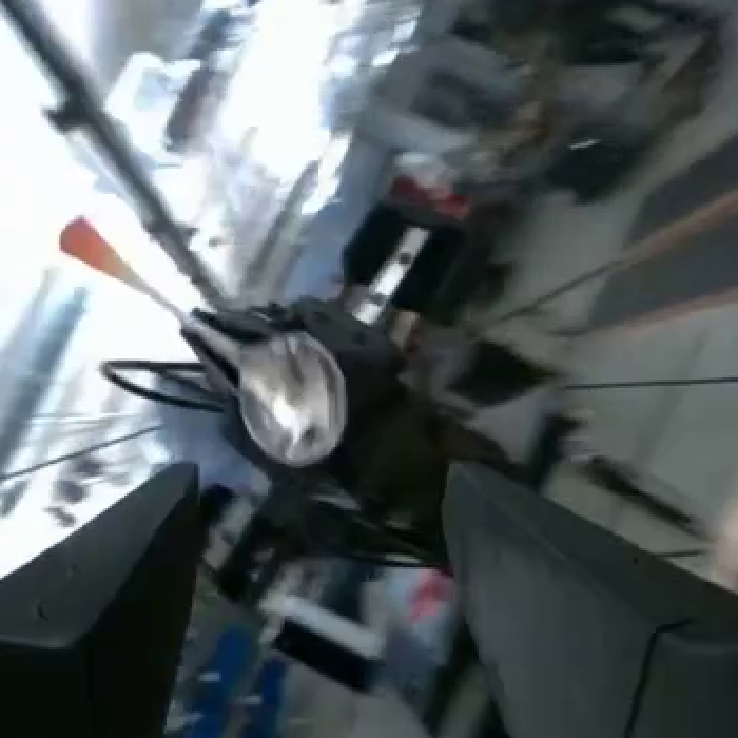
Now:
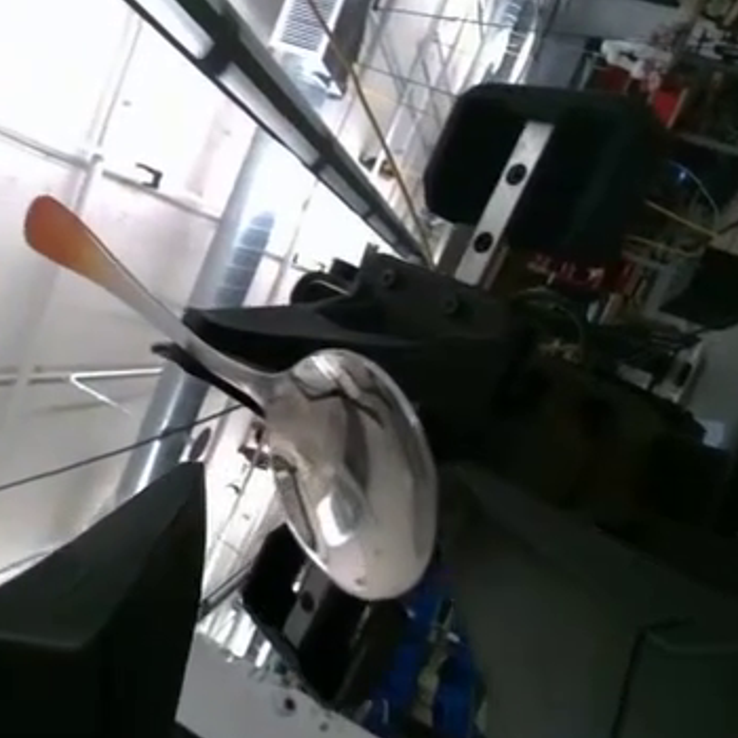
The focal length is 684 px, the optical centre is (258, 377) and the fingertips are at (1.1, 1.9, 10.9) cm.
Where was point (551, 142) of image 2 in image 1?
[428, 243]
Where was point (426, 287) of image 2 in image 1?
[341, 322]
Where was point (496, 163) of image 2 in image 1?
[388, 249]
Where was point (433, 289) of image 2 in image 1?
[345, 324]
